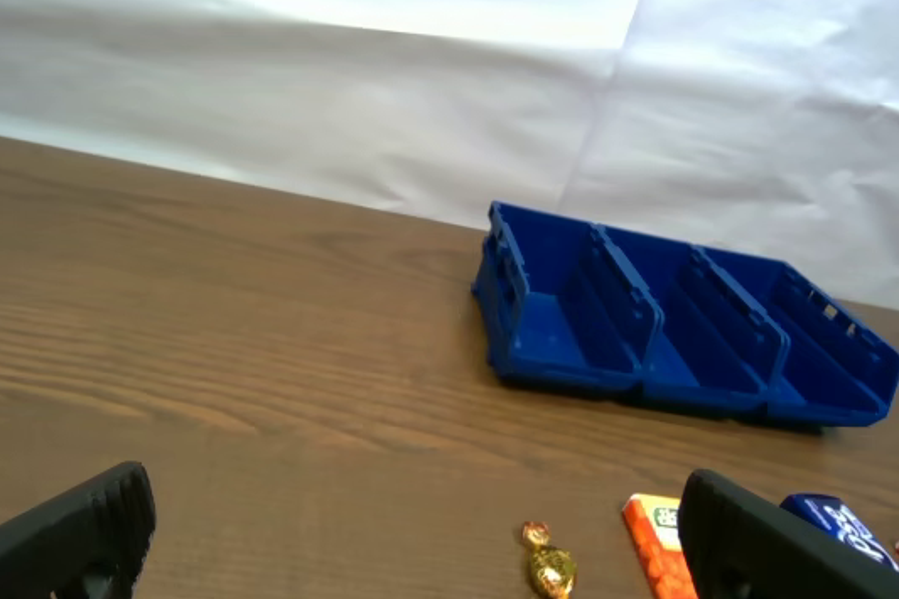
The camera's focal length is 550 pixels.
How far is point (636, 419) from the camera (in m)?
0.394
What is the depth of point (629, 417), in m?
0.394
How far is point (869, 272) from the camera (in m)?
0.658
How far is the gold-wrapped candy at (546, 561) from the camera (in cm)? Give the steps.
Physical size ≈ 2.2 cm
Edge pixels: (529, 564), (570, 557)
Size in the image = √((570 - 529)² + (564 - 557)²) = 42 px
Depth = focal length × physical size / size in the image = 550 × 2.2 / 42 = 28.8 cm
